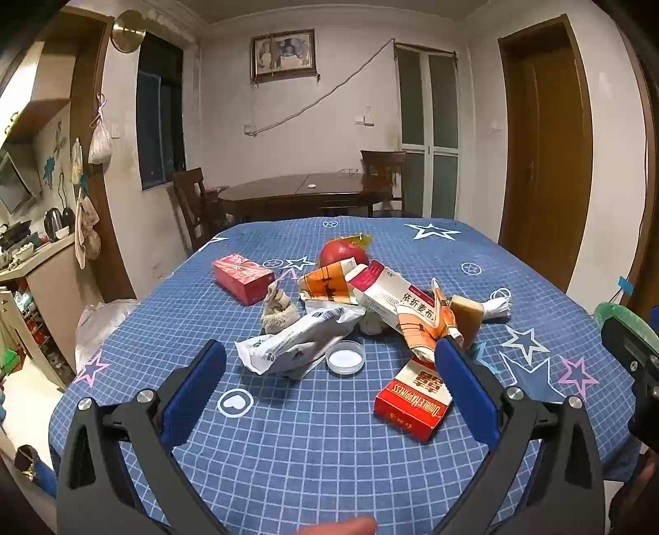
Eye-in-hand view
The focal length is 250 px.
If the image were displayed upside down on a monitor, which of the white plastic lid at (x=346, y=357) or the red apple would a viewer see further up the screen? Answer: The white plastic lid
Measuring in pixels up from the bottom edge of the photo, is the red apple at a greater height than the white plastic lid? Answer: Yes
To make the red apple as far from the camera as the white plastic lid, which way would the red apple need to move, toward the camera or away from the camera? Answer: Toward the camera
